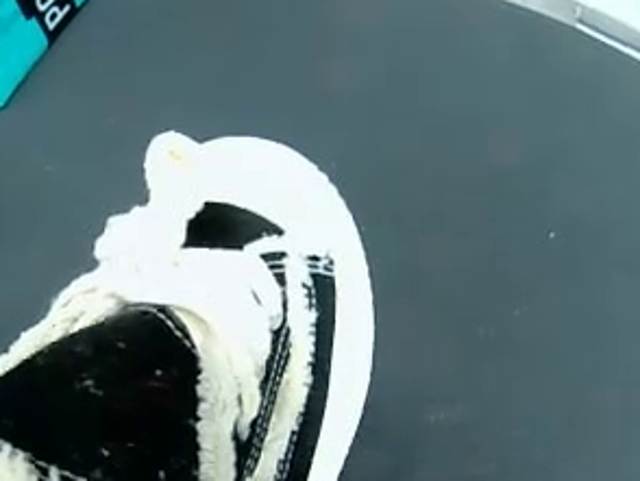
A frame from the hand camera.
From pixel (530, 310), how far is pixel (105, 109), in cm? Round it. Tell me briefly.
Close to 30 cm.

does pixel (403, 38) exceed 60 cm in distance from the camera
no

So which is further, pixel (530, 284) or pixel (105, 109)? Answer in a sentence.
The more distant is pixel (105, 109).

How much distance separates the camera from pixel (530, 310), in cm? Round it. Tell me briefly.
22 cm from the camera.

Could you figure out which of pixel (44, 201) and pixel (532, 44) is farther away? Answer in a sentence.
I'd go with pixel (532, 44).

